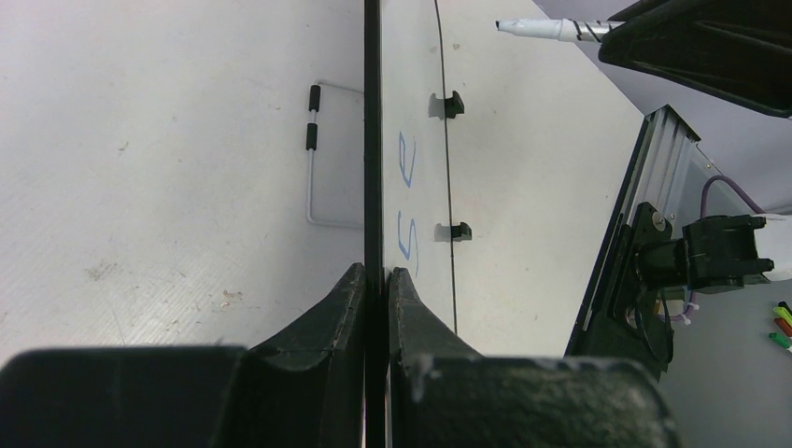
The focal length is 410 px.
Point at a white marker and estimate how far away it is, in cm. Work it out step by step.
Location: (565, 30)
Opposite edges: (497, 28), (609, 31)
Span in the image = √((609 - 497)² + (31 - 28)²) = 112 px
Physical span ≈ 5.0 cm
Depth = focal length · physical span / span in the image = 410 · 5.0 / 112 = 18.3 cm
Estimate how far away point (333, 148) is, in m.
0.412
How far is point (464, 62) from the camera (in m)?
0.512
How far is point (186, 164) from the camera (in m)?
0.350
